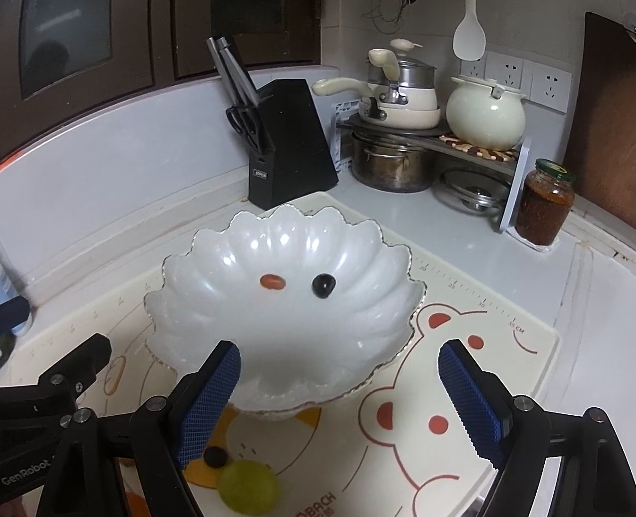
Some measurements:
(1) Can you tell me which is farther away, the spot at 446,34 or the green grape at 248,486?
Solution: The spot at 446,34.
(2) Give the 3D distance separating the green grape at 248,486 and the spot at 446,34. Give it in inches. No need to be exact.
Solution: Approximately 32 in.
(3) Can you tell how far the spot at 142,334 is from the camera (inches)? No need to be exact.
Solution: Approximately 12 in.
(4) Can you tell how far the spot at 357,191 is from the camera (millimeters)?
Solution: Approximately 589 mm.
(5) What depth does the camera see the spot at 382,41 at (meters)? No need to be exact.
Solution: Approximately 0.53 m.
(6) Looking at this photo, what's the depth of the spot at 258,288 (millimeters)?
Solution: Approximately 361 mm.
